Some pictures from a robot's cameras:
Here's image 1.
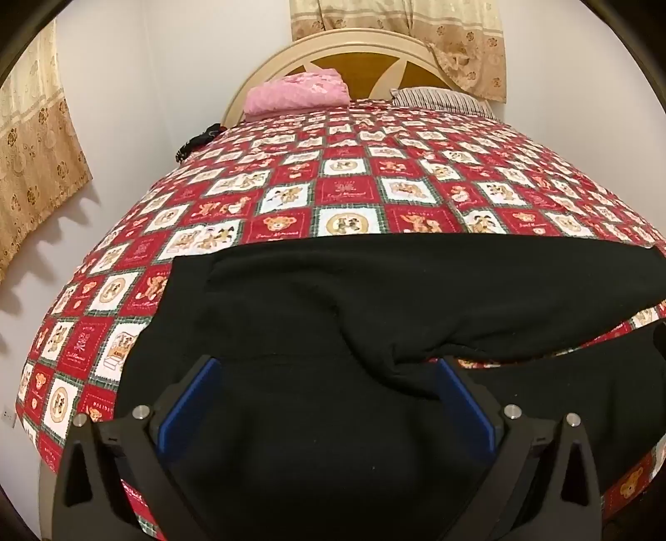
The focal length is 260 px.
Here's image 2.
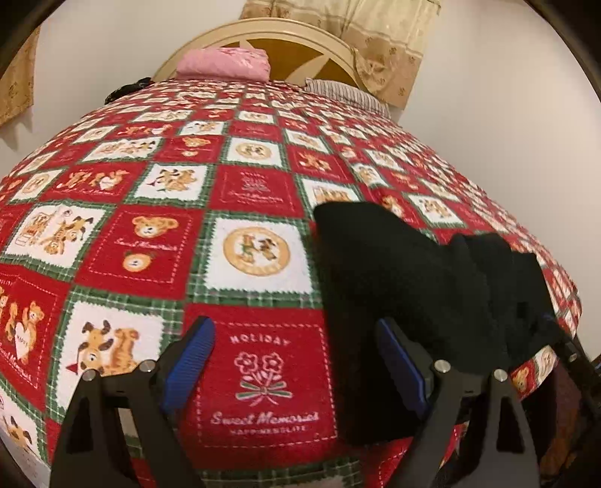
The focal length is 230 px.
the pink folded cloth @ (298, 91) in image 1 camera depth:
104.3 cm
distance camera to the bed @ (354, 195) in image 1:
35.2 cm
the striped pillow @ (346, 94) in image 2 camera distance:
120.7 cm
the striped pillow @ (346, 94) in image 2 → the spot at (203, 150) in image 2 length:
138.6 cm
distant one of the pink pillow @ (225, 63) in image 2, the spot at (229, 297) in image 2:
the pink pillow @ (225, 63) in image 2
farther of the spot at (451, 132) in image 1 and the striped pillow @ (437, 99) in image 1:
the striped pillow @ (437, 99) in image 1
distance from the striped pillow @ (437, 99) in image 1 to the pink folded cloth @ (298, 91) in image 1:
76.5 cm
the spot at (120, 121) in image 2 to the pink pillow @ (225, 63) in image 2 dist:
99.2 cm
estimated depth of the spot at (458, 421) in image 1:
7.9 cm
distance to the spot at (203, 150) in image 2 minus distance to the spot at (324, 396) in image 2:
16.8 cm
